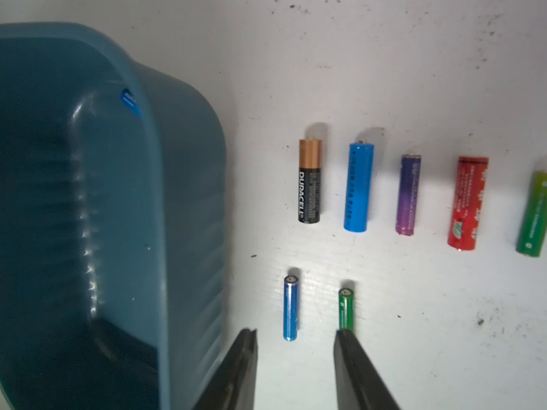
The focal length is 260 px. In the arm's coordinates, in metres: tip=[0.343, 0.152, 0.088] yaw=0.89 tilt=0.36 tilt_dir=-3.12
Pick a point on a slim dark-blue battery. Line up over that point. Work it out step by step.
Slim dark-blue battery: at (289, 281)
Spot straight below the gripper: (318, 253)
Error right in the picture ≈ -0.019 m
Error up in the picture ≈ -0.018 m
Picture right, in the arm's axes = (cos(yaw), sin(yaw)) = (cos(0.89), sin(0.89)) = (0.629, 0.777)
Picture up, in the arm's axes = (-sin(yaw), cos(yaw)) = (-0.777, 0.629)
Move = error right * picture right + error up * picture up = -0.019 * (0.629, 0.777) + (-0.018) * (-0.777, 0.629) = (0.002, -0.026) m
New position = tip + move = (0.343, 0.152) + (0.002, -0.026) = (0.345, 0.126) m
Distance to move = sqrt(0.002^2 + (-0.026)^2) = 0.026 m
Lined up already (within 0.02 m)? 0.026 >= 0.02, so no
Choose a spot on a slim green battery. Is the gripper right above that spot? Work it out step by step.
Slim green battery: at (545, 179)
Spot straight below the gripper: (318, 253)
Error right in the picture ≈ 0.114 m
Error up in the picture ≈ 0.051 m
Picture right, in the arm's axes = (cos(yaw), sin(yaw)) = (cos(0.89), sin(0.89)) = (0.629, 0.777)
Picture up, in the arm's axes = (-sin(yaw), cos(yaw)) = (-0.777, 0.629)
Move = error right * picture right + error up * picture up = 0.114 * (0.629, 0.777) + 0.051 * (-0.777, 0.629) = (0.032, 0.121) m
New position = tip + move = (0.343, 0.152) + (0.032, 0.121) = (0.375, 0.273) m
Distance to move = sqrt(0.032^2 + 0.121^2) = 0.125 m
Lined up (within 0.02 m)? 0.125 >= 0.02, so no
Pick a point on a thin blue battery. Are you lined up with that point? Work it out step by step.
Thin blue battery: at (361, 151)
Spot straight below the gripper: (318, 253)
Error right in the picture ≈ 0.024 m
Error up in the picture ≈ 0.064 m
Picture right, in the arm's axes = (cos(yaw), sin(yaw)) = (cos(0.89), sin(0.89)) = (0.629, 0.777)
Picture up, in the arm's axes = (-sin(yaw), cos(yaw)) = (-0.777, 0.629)
Move = error right * picture right + error up * picture up = 0.024 * (0.629, 0.777) + 0.064 * (-0.777, 0.629) = (-0.035, 0.059) m
New position = tip + move = (0.343, 0.152) + (-0.035, 0.059) = (0.308, 0.211) m
Distance to move = sqrt((-0.035)^2 + 0.059^2) = 0.069 m
Lined up (within 0.02 m)? 0.069 >= 0.02, so no
